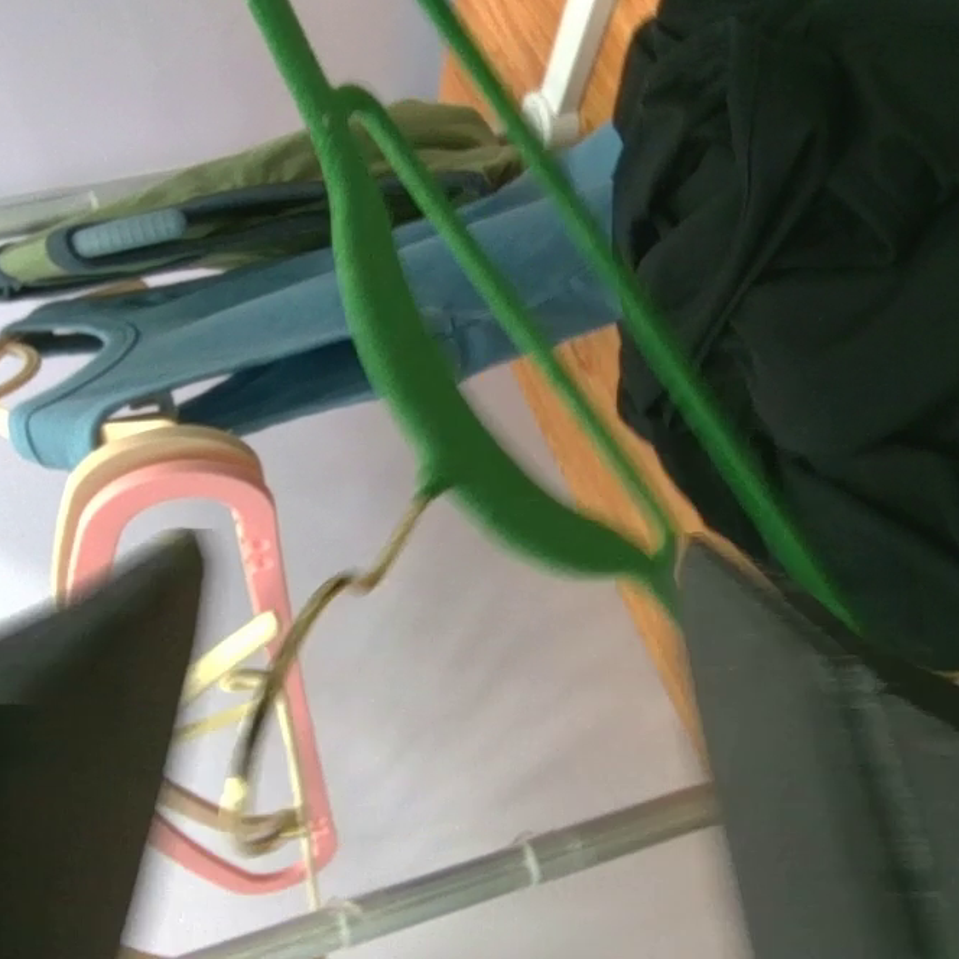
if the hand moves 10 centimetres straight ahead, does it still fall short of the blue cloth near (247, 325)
Yes

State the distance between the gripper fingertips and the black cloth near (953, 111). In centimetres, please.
About 27.0 centimetres

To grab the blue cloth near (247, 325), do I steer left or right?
Left

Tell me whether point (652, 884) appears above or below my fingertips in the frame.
Below

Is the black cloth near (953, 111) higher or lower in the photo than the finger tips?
Higher

